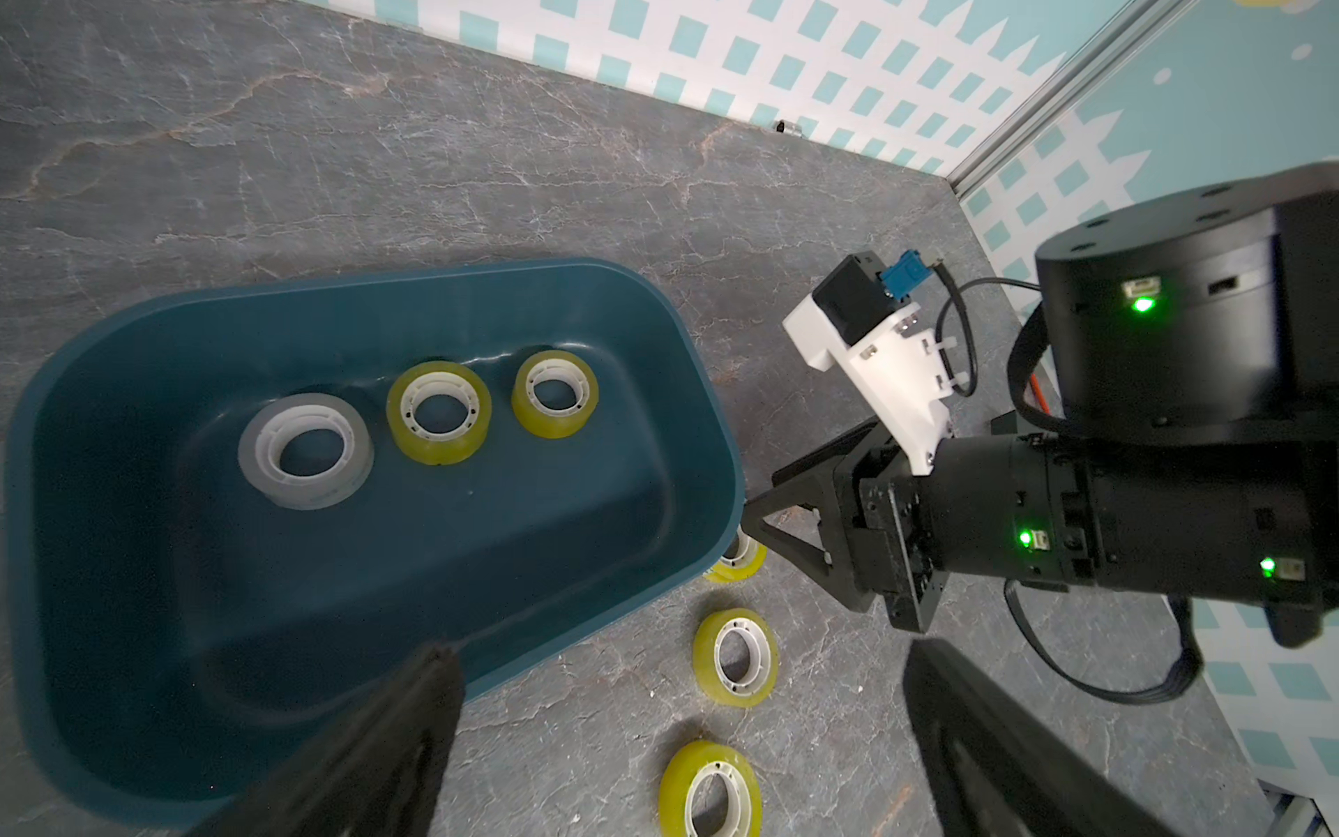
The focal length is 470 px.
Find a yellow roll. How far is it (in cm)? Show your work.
Position in the image: (434, 379)
Opposite edges: (439, 360), (439, 464)
Span in the image = 464 - 360 = 104 px
Real span ≈ 5.0 cm
Distance = focal length · real span / span in the image = 470 · 5.0 / 104 = 22.6 cm
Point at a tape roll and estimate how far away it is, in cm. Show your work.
Position in the image: (309, 411)
Opposite edges: (288, 397), (321, 508)
Span in the image = √((321 - 288)² + (508 - 397)²) = 116 px
Real span ≈ 5.0 cm
Distance = focal length · real span / span in the image = 470 · 5.0 / 116 = 20.3 cm
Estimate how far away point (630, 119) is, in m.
0.416
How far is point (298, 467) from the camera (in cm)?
21.7
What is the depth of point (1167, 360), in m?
0.135
